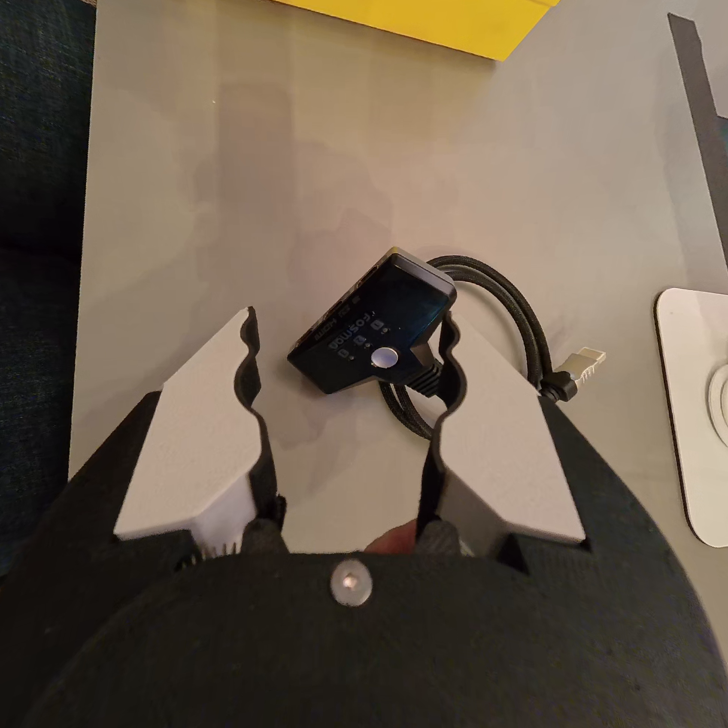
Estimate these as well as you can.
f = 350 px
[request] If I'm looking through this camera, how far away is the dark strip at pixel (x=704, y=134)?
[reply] 395 millimetres.
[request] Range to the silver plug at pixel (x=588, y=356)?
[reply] 259 millimetres.
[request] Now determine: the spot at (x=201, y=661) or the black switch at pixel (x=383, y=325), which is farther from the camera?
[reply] The black switch at pixel (x=383, y=325).
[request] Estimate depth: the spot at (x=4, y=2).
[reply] 197 millimetres.
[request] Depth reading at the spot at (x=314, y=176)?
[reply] 235 millimetres.
